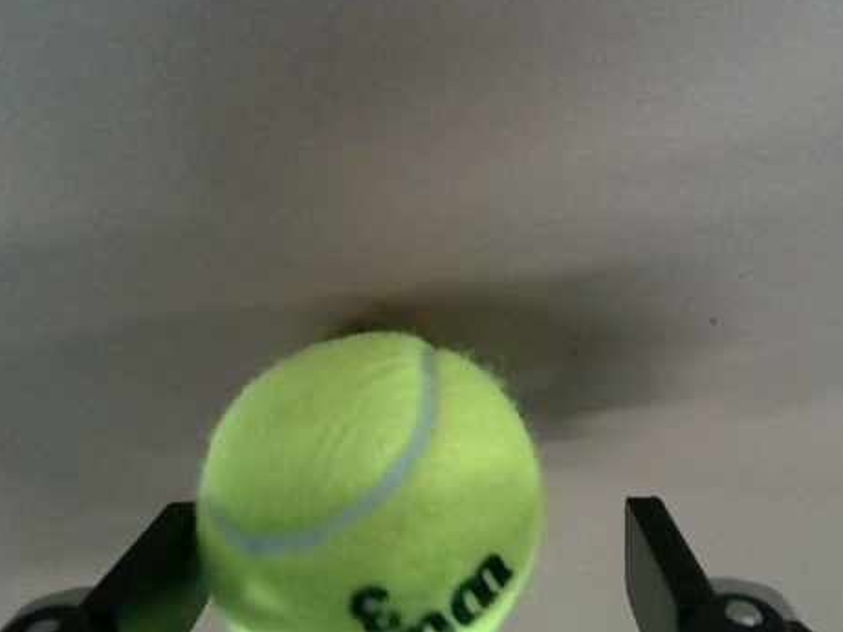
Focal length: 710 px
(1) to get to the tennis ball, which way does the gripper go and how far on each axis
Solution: 0.5 centimetres to the left, 2.4 centimetres up and 4.6 centimetres back.
